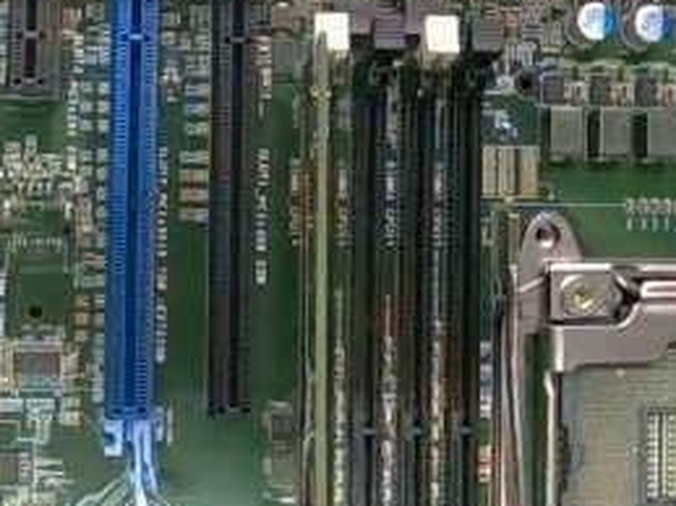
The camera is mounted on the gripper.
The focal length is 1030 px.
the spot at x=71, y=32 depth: 8.3in
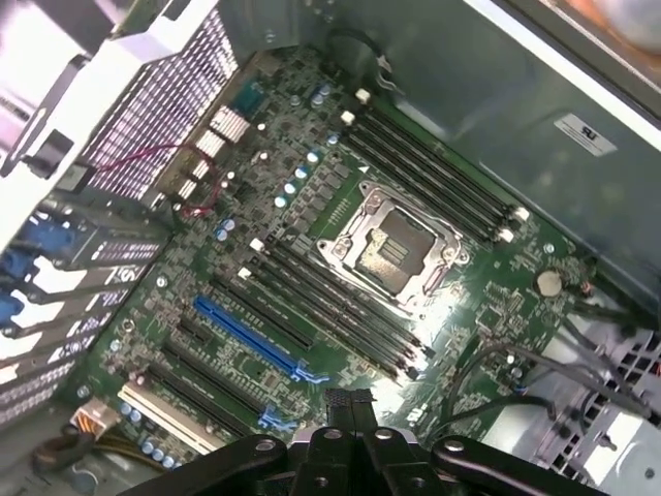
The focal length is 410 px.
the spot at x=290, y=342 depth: 12.3in
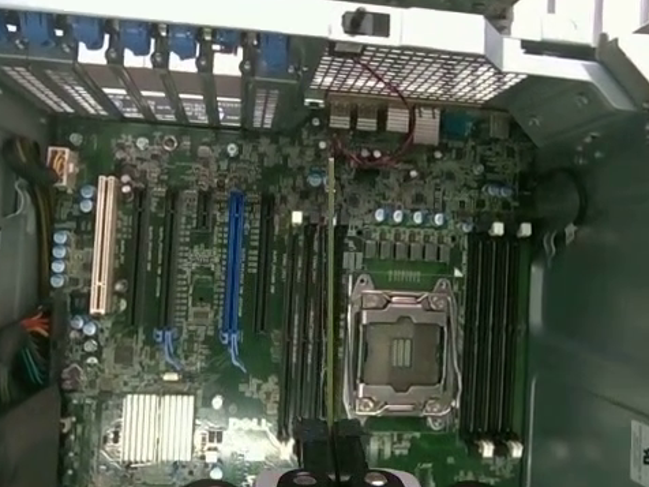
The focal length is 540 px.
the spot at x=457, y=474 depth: 14.5in
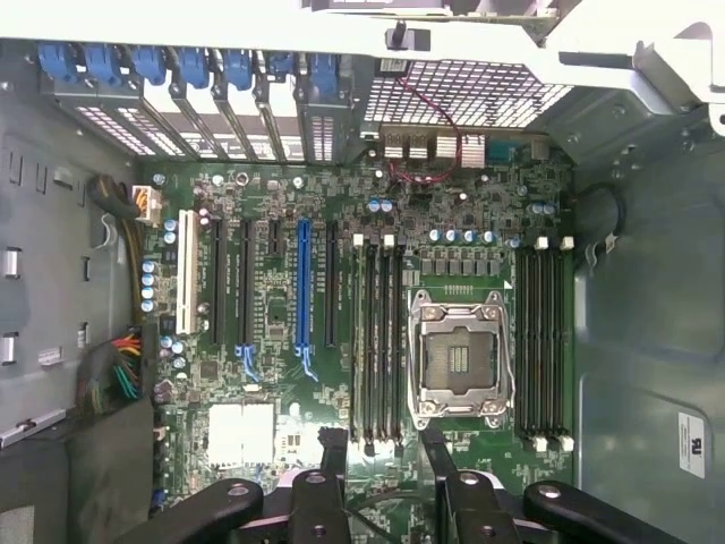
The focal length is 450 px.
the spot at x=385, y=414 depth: 13.1in
